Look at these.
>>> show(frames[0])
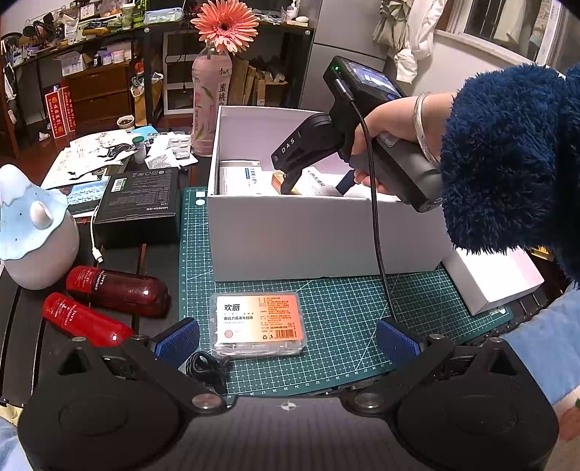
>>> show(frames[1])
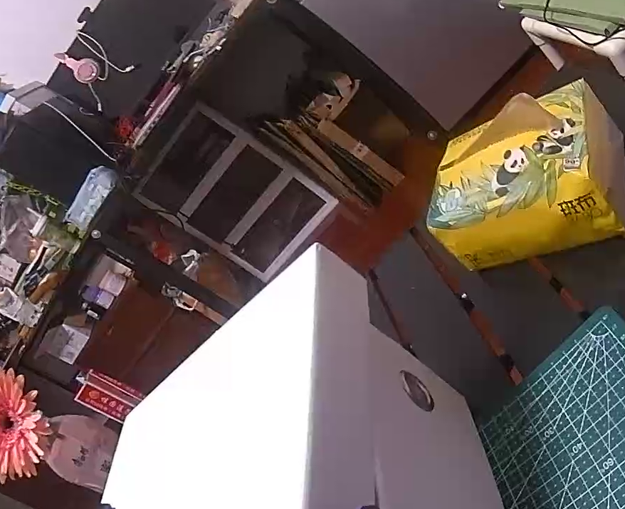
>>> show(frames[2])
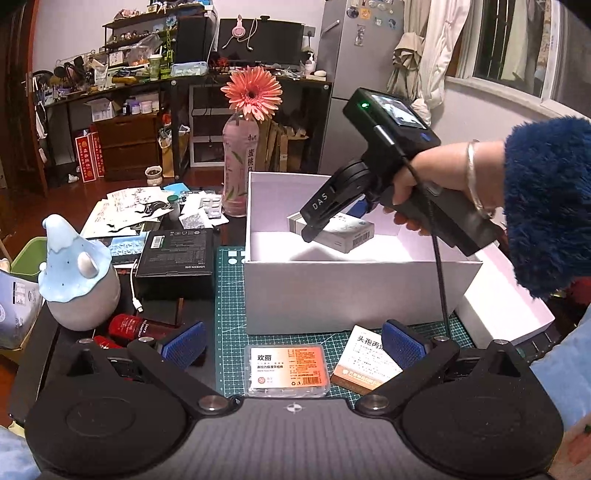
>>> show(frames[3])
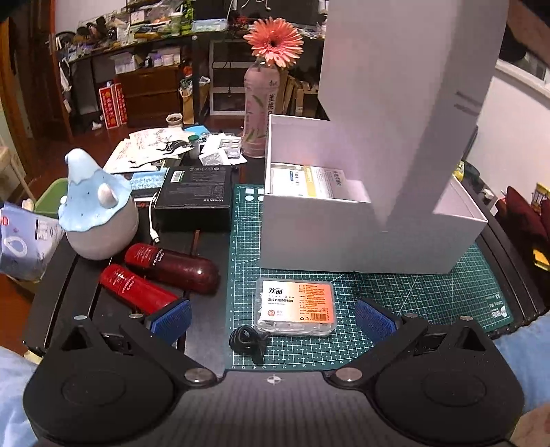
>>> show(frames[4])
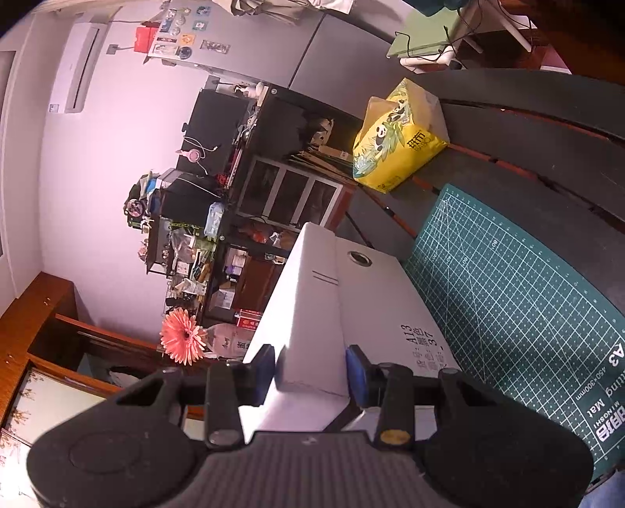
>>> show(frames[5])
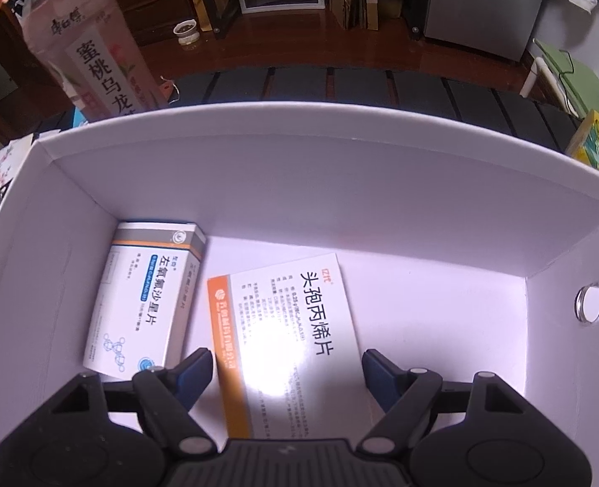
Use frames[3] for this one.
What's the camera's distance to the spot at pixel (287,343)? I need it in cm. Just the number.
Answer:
24.8
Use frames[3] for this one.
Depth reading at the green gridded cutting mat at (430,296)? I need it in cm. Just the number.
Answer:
29.7
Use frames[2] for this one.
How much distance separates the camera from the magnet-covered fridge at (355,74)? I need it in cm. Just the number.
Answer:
136.1
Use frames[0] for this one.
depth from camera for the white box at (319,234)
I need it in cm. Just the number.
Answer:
25.2
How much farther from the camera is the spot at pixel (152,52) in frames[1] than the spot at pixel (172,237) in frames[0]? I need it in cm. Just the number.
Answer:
145.7
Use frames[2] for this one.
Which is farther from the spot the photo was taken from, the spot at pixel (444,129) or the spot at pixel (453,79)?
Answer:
spot at pixel (444,129)
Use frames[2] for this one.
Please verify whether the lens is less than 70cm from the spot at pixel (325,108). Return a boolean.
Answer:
False
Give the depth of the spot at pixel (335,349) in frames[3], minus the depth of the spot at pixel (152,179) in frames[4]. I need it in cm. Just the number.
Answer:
-145.3
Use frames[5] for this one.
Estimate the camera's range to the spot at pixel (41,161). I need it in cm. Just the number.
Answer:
11.6
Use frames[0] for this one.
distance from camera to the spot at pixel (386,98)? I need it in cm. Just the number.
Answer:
23.3
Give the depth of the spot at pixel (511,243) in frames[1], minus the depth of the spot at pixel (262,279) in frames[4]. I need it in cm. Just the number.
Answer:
-174.2
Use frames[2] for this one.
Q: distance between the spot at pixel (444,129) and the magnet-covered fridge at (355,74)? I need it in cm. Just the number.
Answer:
62.3
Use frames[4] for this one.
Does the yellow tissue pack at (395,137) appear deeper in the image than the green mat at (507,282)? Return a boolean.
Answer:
True
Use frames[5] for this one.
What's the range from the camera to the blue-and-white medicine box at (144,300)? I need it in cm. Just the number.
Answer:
16.6
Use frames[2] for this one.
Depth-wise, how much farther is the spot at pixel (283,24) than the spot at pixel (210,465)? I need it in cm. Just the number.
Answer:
137.7
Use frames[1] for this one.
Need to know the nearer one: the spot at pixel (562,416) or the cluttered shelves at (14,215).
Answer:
spot at pixel (562,416)
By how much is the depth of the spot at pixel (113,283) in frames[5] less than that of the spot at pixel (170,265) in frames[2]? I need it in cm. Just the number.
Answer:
14.9
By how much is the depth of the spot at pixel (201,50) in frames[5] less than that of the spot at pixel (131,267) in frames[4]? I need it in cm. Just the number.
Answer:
98.0
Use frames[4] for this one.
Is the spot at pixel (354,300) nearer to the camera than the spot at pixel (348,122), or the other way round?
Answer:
spot at pixel (354,300)
